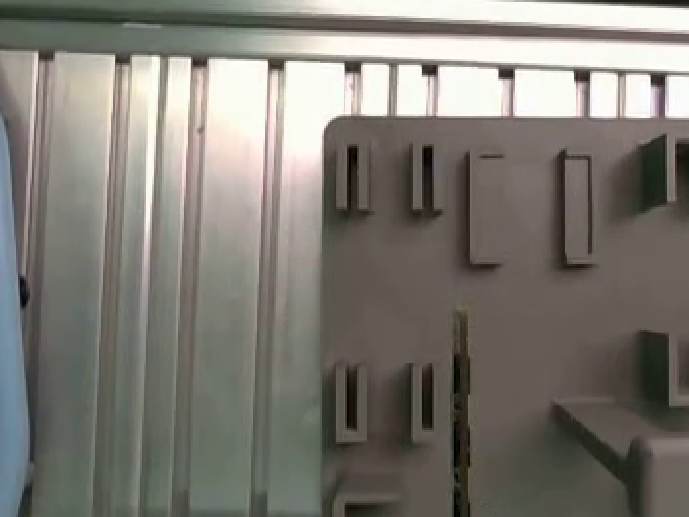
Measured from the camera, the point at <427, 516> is 38.9 centimeters away.
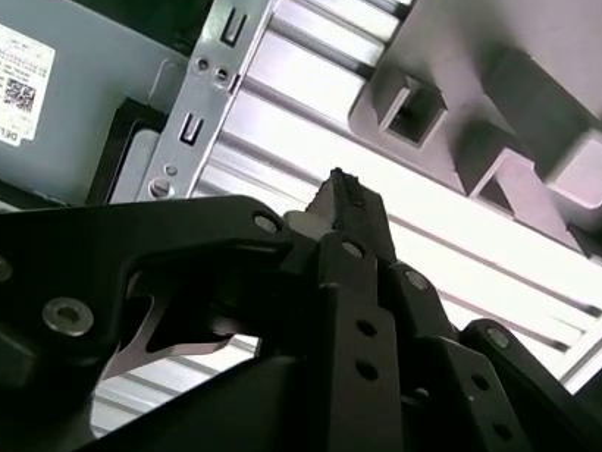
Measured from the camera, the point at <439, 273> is 43.0 centimeters away.
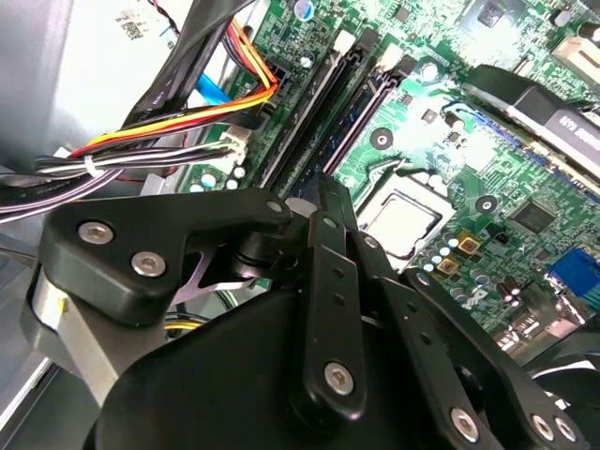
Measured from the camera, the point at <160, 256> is 7.5 centimeters away.
